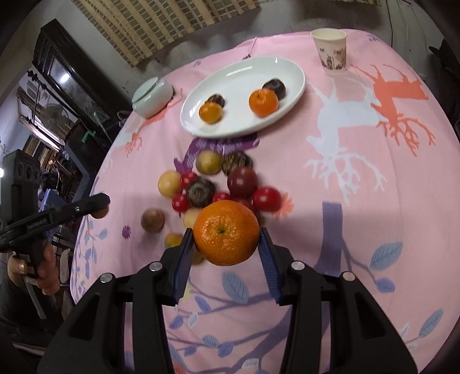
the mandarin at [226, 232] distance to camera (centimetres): 10.2
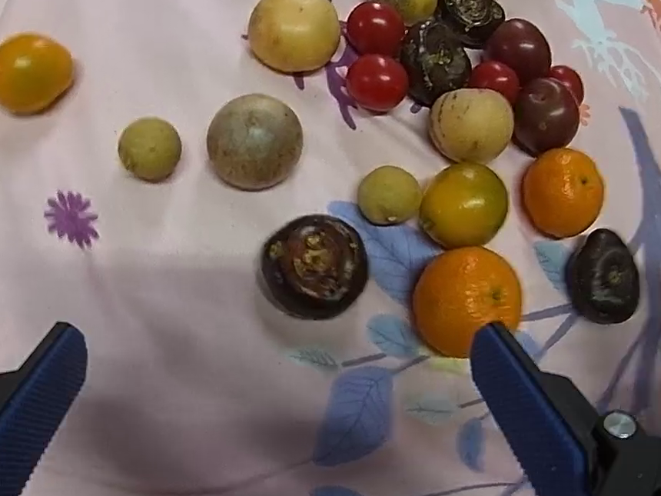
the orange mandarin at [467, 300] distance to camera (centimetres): 16.4
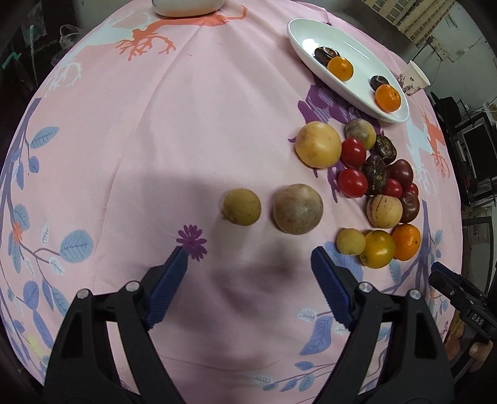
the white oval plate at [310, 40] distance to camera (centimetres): 23.8
